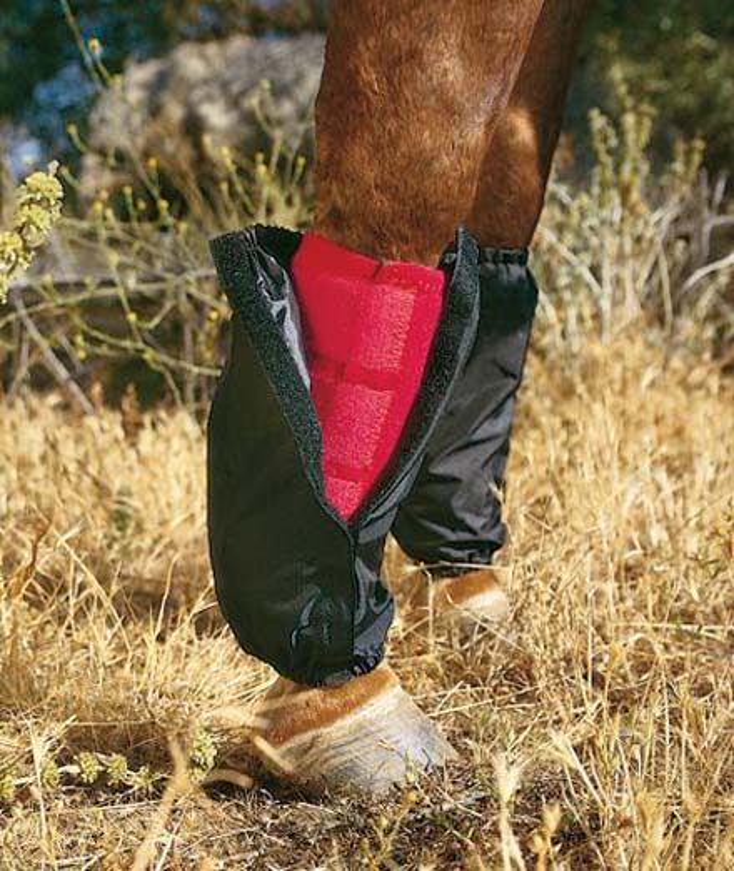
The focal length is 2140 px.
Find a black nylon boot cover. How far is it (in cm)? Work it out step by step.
Location: (281, 478)
Edge pixels: (297, 234), (297, 681)
Apparent size = 681 − 234 = 447 px
Physical size ≈ 32.0 cm
Distance from the camera = focal length × physical size / apparent size = 2140 × 32.0 / 447 = 153.2 cm
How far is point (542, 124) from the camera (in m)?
1.862
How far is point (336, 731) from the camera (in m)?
1.577
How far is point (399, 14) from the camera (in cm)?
147.1
